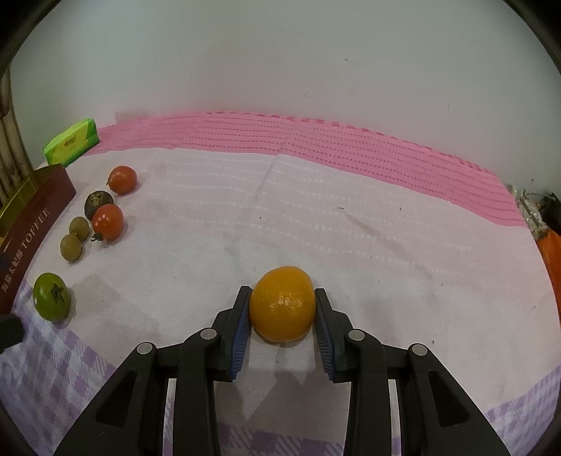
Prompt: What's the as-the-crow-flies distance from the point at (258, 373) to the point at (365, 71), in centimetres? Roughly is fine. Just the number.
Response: 40

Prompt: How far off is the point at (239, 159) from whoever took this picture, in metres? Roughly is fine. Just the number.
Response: 0.23

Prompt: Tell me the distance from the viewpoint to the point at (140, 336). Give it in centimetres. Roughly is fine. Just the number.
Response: 10

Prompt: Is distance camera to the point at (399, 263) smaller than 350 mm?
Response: Yep.

